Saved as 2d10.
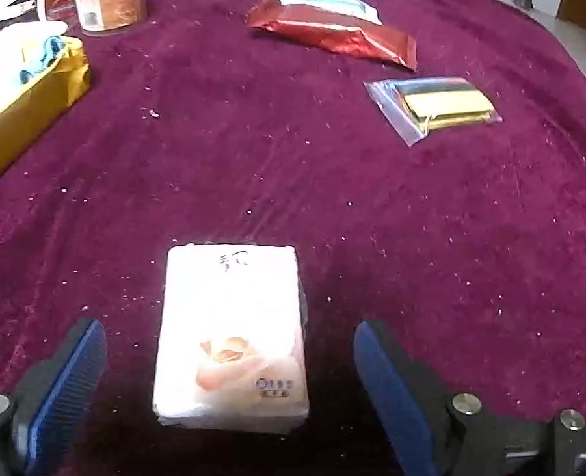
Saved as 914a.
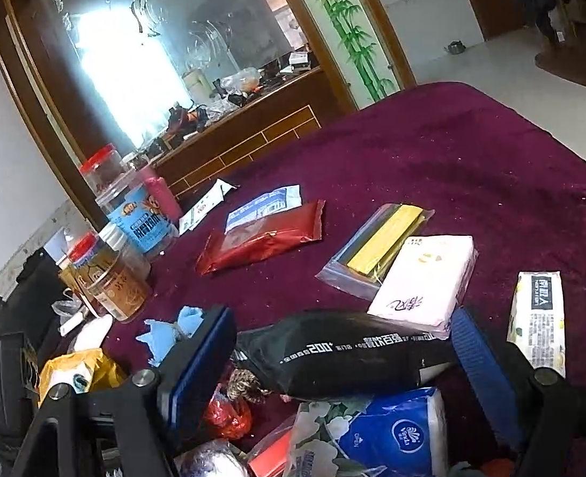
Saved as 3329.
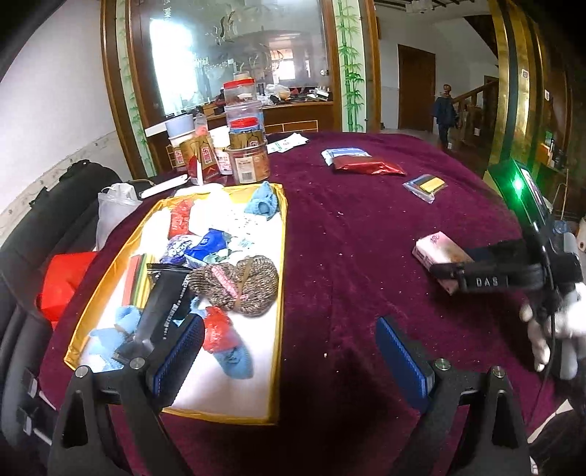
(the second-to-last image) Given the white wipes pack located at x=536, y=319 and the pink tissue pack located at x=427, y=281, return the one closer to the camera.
the white wipes pack
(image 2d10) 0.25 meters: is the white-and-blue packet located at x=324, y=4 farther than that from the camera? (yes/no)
yes
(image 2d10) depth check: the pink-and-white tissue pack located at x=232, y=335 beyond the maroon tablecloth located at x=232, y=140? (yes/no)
no
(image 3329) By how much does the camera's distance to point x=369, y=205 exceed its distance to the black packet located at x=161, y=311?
about 0.169 meters
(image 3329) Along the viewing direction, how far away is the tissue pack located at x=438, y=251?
about 0.221 meters
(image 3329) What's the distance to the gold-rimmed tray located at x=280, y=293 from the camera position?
about 0.179 meters
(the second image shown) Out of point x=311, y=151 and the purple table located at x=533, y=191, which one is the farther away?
point x=311, y=151
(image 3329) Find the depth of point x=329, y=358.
about 0.172 meters
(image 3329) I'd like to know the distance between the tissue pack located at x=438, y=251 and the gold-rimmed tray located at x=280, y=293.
about 0.188 meters
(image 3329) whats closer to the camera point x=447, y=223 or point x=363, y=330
point x=363, y=330
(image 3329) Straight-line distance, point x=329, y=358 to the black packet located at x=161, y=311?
about 0.153 meters
